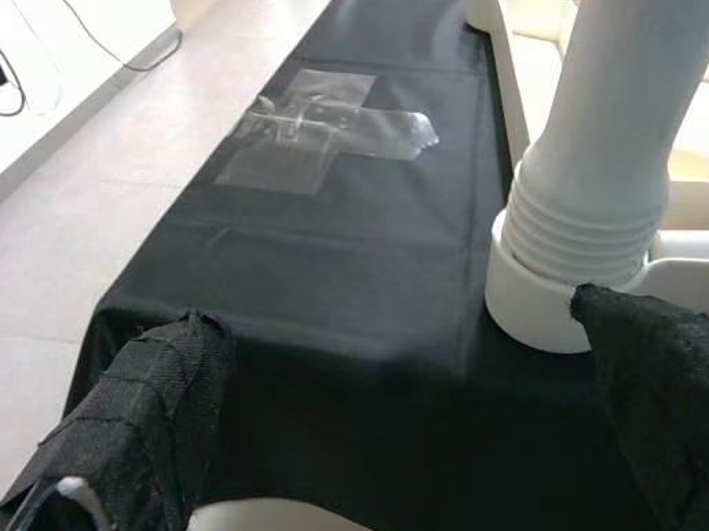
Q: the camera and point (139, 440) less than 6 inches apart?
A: Yep
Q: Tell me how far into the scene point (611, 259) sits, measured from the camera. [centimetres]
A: Maybe 17.5 centimetres.
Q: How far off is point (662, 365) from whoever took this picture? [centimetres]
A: That's 7.7 centimetres.
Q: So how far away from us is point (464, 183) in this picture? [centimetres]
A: Roughly 30.0 centimetres.
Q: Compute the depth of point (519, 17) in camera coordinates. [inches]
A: Depth: 16.0 inches.
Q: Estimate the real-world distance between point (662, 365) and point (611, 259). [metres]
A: approx 0.107 metres
